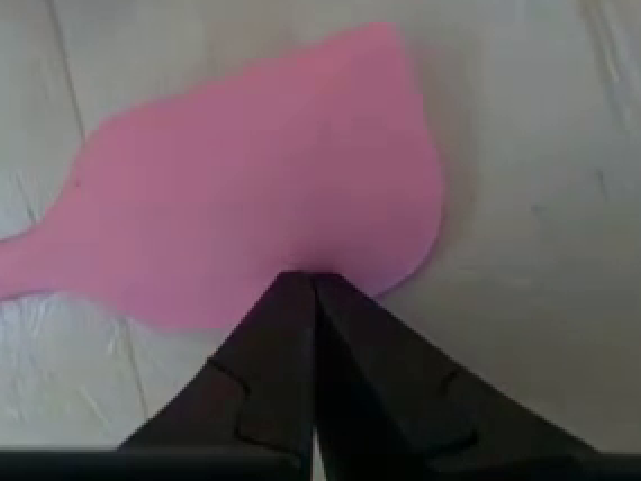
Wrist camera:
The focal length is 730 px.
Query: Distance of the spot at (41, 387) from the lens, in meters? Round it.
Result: 0.13 meters.
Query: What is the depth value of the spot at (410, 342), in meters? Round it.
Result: 0.08 meters.
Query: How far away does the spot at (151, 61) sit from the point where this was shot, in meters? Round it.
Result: 0.12 meters.
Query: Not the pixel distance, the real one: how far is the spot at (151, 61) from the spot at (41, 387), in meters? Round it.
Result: 0.06 meters.
